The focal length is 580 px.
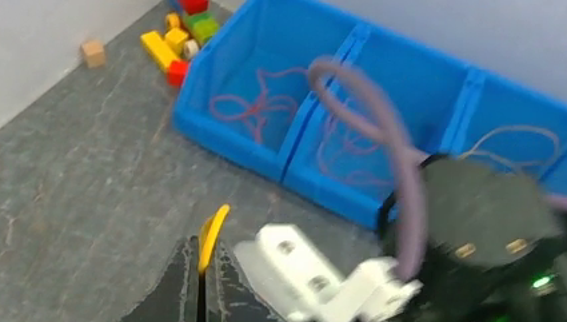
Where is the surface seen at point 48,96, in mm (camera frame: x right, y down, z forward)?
(-316, -86, 742)

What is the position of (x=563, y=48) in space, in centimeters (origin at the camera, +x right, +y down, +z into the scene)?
(34.8, -14.0, 77.3)

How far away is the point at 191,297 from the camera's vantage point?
10.1 centimetres

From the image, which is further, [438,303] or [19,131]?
[19,131]

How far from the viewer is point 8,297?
1.862 feet

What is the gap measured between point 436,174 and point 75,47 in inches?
24.78

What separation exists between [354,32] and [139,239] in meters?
0.38

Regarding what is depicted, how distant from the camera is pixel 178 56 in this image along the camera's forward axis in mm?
825

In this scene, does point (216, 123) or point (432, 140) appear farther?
point (432, 140)

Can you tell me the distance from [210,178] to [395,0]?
37.0 cm

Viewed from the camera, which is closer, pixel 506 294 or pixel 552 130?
pixel 506 294

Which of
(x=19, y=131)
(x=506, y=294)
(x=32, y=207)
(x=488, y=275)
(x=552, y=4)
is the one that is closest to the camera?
(x=488, y=275)

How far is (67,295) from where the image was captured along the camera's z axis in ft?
1.91

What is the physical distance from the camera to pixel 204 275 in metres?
0.12

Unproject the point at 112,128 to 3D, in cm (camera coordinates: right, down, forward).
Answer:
(-22.4, -4.2, 73.0)

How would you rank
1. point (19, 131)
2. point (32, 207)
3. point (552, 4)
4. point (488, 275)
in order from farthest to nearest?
1. point (552, 4)
2. point (19, 131)
3. point (32, 207)
4. point (488, 275)

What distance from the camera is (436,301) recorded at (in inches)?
10.84

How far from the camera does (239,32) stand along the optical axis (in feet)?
2.52

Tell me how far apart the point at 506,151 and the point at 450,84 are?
12.3 centimetres

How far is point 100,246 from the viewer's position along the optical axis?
62.7 centimetres

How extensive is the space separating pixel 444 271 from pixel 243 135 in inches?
18.00

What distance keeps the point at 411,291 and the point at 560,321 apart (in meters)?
0.09

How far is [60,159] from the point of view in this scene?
0.69 m
